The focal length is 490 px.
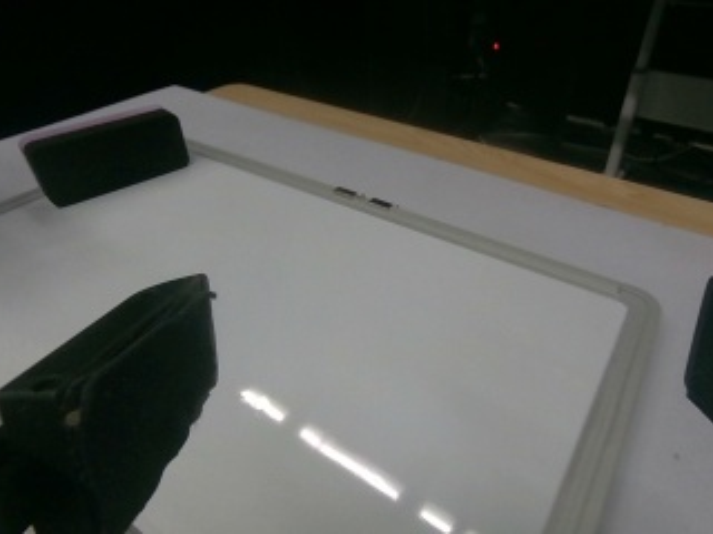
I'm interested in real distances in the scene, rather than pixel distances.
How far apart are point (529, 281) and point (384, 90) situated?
139.3 centimetres

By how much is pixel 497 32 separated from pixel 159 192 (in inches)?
66.99

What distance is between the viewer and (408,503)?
191 mm

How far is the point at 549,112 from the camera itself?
5.645 feet

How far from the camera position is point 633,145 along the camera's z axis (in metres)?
1.72

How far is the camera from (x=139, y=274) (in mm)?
319

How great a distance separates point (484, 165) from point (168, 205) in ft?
0.95

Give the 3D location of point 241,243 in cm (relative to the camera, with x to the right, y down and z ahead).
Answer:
(-7.8, -1.6, 34.0)

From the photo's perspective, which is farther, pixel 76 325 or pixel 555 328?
pixel 76 325

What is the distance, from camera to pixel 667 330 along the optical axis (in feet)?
0.85

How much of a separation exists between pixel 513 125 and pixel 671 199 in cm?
161.9

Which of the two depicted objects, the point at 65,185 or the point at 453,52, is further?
the point at 453,52

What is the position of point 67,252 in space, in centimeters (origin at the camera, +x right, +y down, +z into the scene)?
(-19.4, -1.0, 34.4)

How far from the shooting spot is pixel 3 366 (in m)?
0.26

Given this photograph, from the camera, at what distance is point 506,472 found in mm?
197

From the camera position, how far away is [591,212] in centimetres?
36.3

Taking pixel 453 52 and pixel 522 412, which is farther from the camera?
pixel 453 52

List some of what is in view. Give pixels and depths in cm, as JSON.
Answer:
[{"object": "eraser", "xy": [105, 154], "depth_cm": 39.3}]
